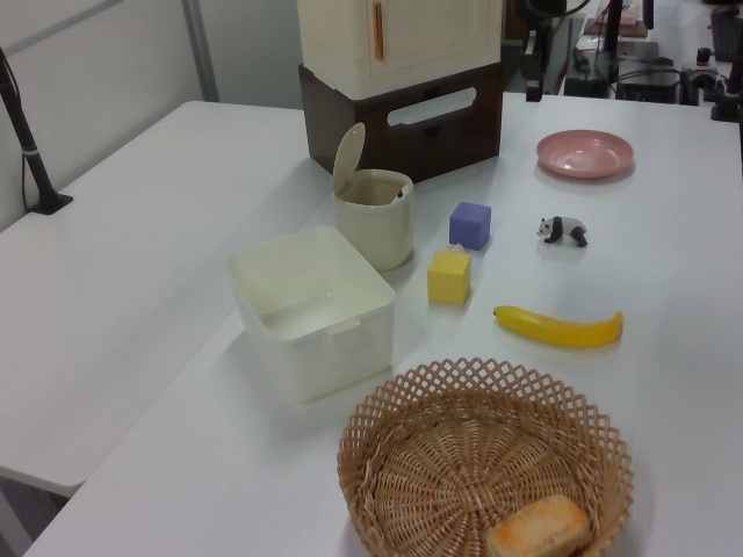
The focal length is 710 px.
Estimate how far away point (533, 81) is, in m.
1.036
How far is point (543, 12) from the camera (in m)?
0.955
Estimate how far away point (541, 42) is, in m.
0.983
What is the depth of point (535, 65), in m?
0.984
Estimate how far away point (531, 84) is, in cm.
103.9
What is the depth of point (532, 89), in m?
1.043
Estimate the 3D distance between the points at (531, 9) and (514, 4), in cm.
2.9
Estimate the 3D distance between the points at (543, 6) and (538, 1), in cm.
1.0
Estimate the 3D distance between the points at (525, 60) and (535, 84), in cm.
6.6
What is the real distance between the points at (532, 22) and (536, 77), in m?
0.078
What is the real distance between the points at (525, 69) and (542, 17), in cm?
7.1
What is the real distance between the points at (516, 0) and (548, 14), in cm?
5.0
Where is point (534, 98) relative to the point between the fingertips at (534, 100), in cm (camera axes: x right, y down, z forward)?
-0.4, 0.1, -1.6
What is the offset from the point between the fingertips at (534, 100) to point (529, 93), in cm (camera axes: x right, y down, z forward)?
-1.1, -0.6, -1.8
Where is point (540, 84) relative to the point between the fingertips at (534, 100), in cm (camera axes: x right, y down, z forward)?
0.3, -1.8, -2.5
